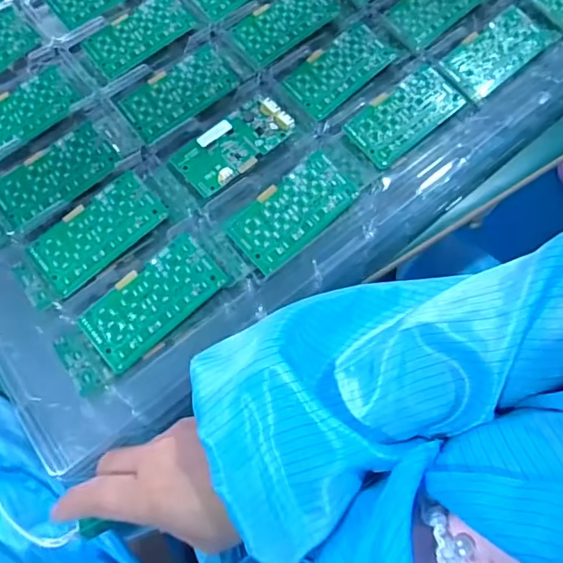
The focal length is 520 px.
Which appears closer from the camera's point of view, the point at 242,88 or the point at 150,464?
the point at 150,464

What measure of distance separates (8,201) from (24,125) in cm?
6.7

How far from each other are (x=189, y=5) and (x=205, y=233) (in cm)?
22.7

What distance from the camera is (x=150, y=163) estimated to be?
15.20 inches

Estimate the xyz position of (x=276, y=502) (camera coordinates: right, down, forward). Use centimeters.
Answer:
(-0.3, 11.0, 27.5)

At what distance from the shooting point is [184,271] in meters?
0.353

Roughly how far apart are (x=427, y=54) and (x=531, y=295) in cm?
24.8

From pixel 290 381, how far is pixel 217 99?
0.248 meters

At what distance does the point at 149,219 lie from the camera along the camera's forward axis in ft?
1.206

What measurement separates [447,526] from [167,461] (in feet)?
0.469

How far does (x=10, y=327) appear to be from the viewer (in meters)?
0.361

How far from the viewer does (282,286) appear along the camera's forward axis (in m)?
0.365

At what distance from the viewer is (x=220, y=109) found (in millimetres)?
404

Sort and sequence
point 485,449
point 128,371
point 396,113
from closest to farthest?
point 485,449 → point 128,371 → point 396,113

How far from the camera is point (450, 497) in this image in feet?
0.799

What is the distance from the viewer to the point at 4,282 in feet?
1.217

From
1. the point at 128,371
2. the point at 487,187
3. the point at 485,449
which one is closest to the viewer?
the point at 485,449

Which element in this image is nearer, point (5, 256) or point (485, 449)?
point (485, 449)

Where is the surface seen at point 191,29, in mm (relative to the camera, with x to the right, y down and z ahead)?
(-80, -222, 429)

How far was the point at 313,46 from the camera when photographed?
427 millimetres

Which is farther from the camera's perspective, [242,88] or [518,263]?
[242,88]

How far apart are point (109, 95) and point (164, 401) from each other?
244 millimetres

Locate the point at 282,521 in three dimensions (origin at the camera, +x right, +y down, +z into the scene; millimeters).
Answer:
(0, 119, 277)
